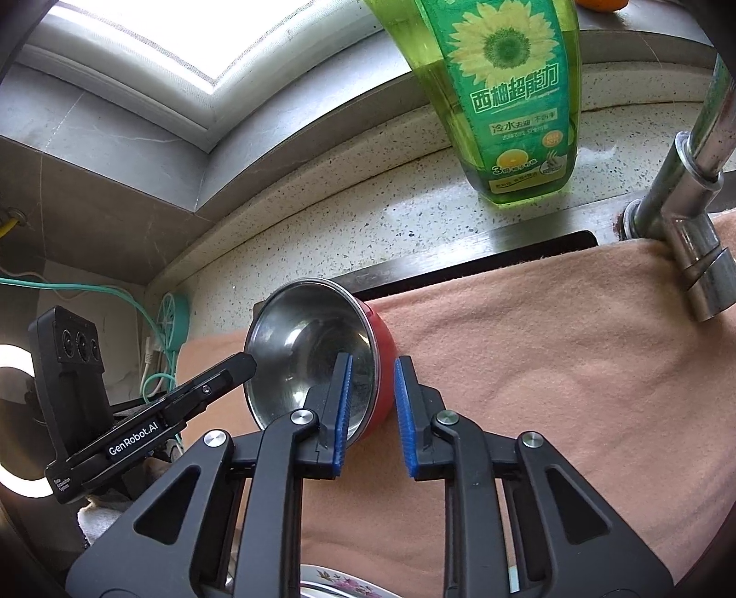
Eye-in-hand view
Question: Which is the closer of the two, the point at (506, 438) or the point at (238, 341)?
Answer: The point at (506, 438).

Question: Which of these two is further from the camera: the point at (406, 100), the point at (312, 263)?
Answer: The point at (312, 263).

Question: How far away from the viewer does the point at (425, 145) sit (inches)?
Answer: 8.8 inches.

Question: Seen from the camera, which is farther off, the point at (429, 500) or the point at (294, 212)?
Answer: The point at (294, 212).

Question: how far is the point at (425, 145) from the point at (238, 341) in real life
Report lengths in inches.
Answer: 10.6 inches.

